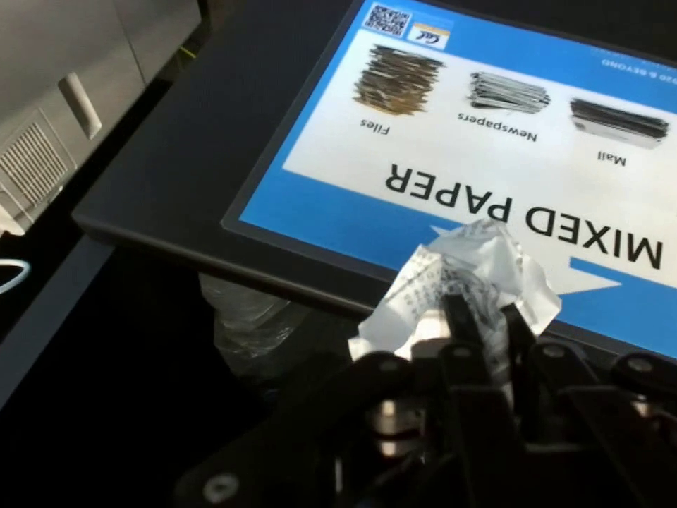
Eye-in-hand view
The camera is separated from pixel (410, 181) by 0.277 m.
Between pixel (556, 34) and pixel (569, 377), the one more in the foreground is pixel (569, 377).
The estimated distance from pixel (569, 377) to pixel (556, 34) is 0.318 m.
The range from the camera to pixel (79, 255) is 0.282 m.
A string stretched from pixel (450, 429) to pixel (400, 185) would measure 0.197 m.
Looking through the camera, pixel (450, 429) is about 0.092 m away.
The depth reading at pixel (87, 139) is 0.785 m.
